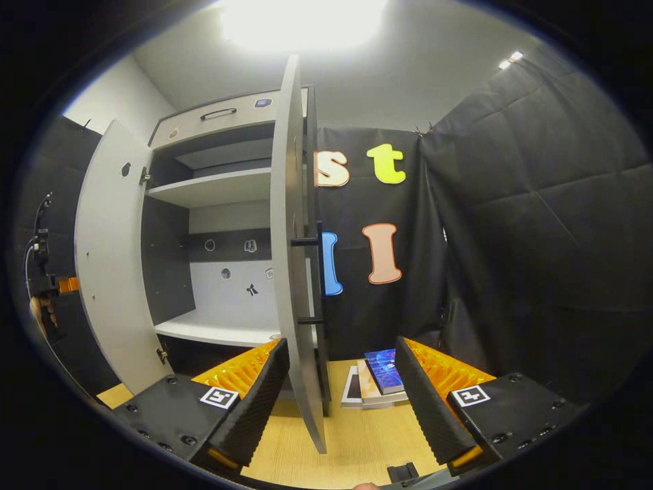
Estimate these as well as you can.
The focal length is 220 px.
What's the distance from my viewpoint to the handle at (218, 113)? 16.4 inches.
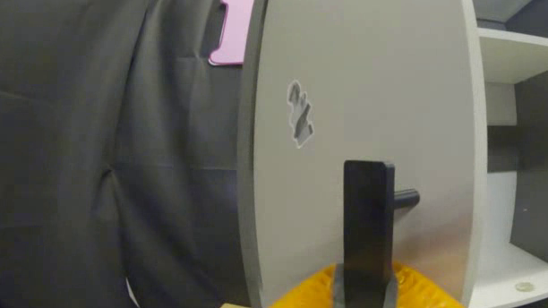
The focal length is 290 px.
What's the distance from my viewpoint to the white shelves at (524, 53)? 11.6 inches.
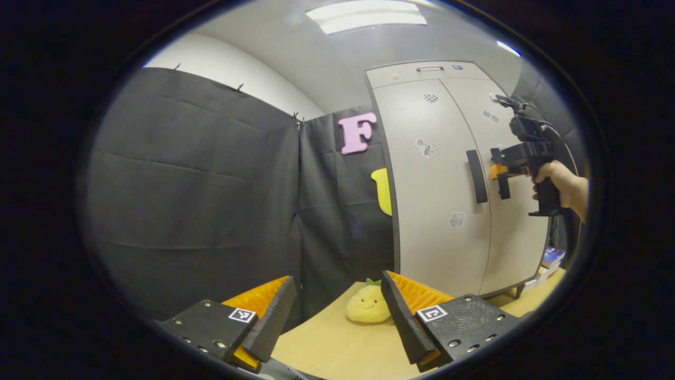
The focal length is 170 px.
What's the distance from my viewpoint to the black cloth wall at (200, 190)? 23.3 inches.
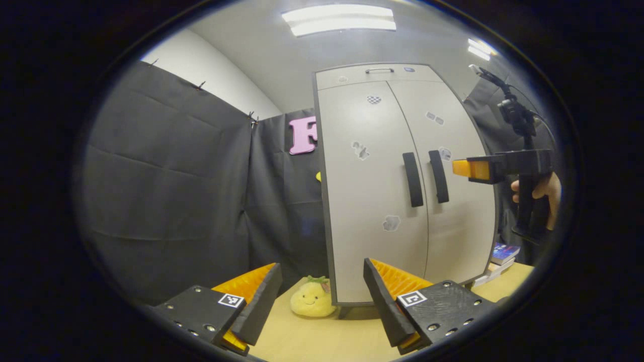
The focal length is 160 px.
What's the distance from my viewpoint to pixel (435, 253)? 12.0 inches.
